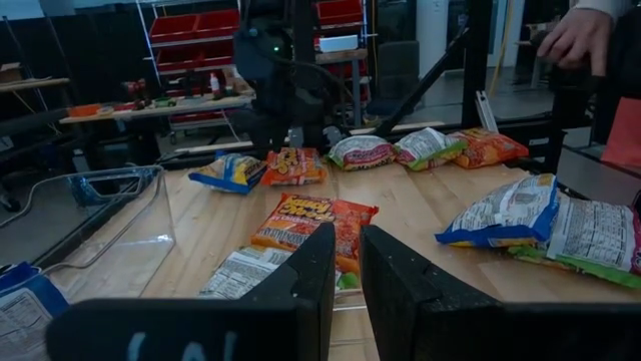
Does the orange-red packet @ <294, 164> come in narrower than 6 inches? Answer yes or no. yes
Going by the picture alone, is the blue packet @ <508, 220> up or down from the orange-red packet @ <294, 164>? One word. down
which direction does the blue packet @ <508, 220> need to be dragged to reach the blue-and-yellow Maruchan packet @ <232, 174>, right or left? left
Seen from the camera, does the blue-and-yellow Maruchan packet @ <232, 174> have to move closer or farther to get over to the blue packet @ <508, 220>? closer
From the camera's view, does the orange-red packet @ <294, 164> sit to the right or to the left of the blue packet @ <508, 220>? left
Is the orange-red packet @ <294, 164> a place that the blue packet @ <508, 220> reaches by moving closer to the camera or farther from the camera? farther
